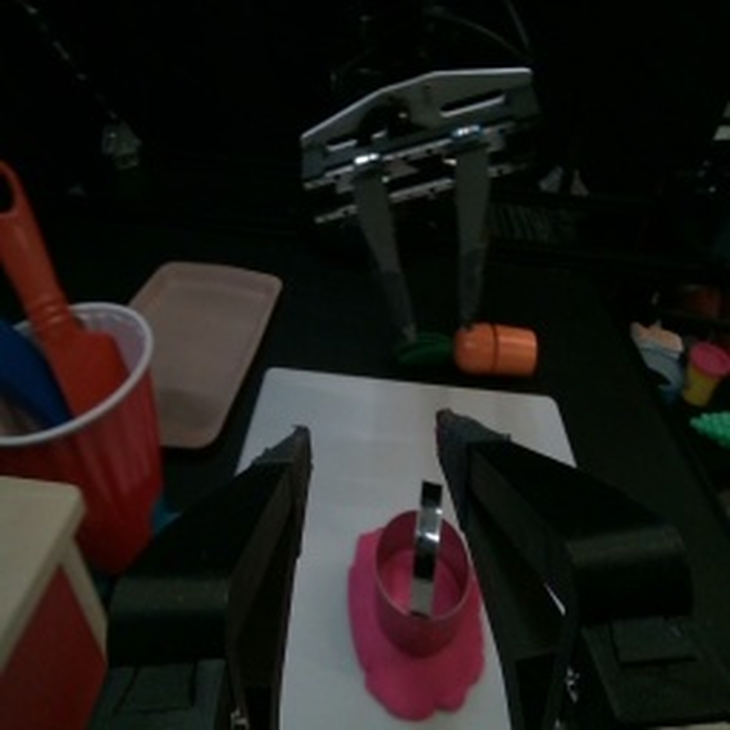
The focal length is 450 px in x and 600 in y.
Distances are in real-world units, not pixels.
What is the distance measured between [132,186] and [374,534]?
60.1 cm

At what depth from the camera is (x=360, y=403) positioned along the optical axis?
401 millimetres

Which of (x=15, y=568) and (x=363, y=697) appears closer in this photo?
(x=15, y=568)

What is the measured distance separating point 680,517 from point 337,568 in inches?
10.42

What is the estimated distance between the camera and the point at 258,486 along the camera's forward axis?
0.10 metres

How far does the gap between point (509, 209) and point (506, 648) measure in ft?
2.14

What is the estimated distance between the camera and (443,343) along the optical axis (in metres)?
0.42

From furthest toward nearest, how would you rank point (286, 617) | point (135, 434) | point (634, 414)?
point (634, 414) > point (135, 434) > point (286, 617)

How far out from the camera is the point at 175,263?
526 mm

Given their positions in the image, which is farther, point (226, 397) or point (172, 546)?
point (226, 397)

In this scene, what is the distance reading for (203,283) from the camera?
0.52m

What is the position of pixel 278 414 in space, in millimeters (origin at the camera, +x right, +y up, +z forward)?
(-78, -29, 388)

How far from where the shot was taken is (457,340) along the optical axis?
0.42 meters

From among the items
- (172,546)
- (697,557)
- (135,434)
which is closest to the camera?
(172,546)

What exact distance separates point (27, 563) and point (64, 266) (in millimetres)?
448

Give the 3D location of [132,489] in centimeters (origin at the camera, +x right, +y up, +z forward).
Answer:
(-13.9, -5.2, 26.0)

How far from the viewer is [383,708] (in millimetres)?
247

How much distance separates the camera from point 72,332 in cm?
26.9

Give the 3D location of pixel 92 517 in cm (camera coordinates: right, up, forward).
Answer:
(-15.5, -6.2, 24.8)

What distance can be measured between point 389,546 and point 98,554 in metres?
0.18

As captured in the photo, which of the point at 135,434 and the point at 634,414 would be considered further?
the point at 634,414

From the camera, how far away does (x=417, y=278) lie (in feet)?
1.78

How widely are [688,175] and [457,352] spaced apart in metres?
0.47
